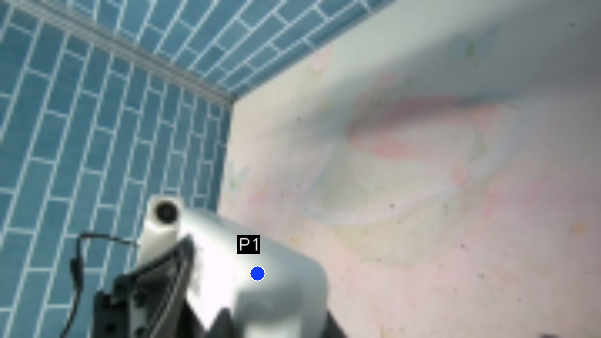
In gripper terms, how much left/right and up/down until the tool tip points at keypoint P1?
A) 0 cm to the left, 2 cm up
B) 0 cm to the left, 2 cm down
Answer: A
